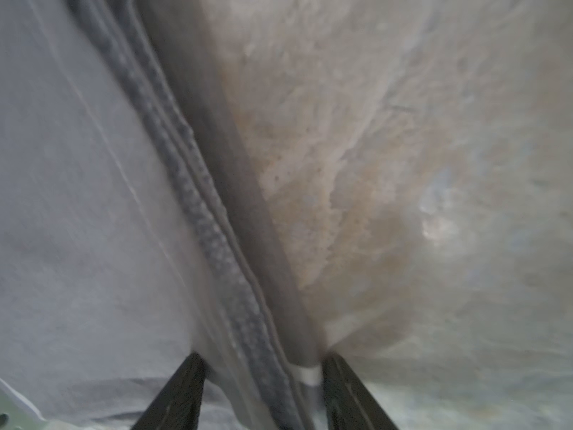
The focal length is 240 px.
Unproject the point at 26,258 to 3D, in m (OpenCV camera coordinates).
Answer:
(-0.102, 0.016, 0.085)

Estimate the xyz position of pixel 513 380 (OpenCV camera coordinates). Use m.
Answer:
(0.073, 0.050, 0.083)

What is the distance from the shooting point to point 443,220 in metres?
0.071

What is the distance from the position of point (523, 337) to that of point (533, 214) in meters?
0.037

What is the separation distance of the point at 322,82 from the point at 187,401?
0.308ft

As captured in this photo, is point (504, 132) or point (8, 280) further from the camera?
point (8, 280)

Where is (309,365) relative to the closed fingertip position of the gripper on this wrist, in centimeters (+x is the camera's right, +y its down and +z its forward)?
(1.7, 0.2, 0.3)

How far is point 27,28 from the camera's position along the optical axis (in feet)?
0.186

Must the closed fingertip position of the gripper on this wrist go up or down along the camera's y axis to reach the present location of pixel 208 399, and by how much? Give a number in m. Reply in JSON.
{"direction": "down", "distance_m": 0.023}

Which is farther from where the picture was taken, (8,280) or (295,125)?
(8,280)

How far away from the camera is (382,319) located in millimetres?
86

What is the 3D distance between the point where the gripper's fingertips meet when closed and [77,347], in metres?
0.088

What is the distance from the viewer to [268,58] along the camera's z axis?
6.5cm

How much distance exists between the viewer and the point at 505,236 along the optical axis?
0.069 metres

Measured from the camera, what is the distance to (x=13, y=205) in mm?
77

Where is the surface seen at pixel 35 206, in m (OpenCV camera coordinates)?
(-0.087, -0.003, 0.076)

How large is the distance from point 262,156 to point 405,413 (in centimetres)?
10.9

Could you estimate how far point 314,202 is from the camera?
77 millimetres

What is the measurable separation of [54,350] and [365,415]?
5.41 inches

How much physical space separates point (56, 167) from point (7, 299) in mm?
75

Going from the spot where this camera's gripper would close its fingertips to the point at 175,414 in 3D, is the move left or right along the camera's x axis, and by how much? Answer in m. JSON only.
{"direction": "left", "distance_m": 0.022}

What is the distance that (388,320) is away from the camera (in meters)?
0.086

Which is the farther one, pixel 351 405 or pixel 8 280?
pixel 8 280

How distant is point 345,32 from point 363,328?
3.36 inches

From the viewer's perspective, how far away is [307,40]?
0.062 m
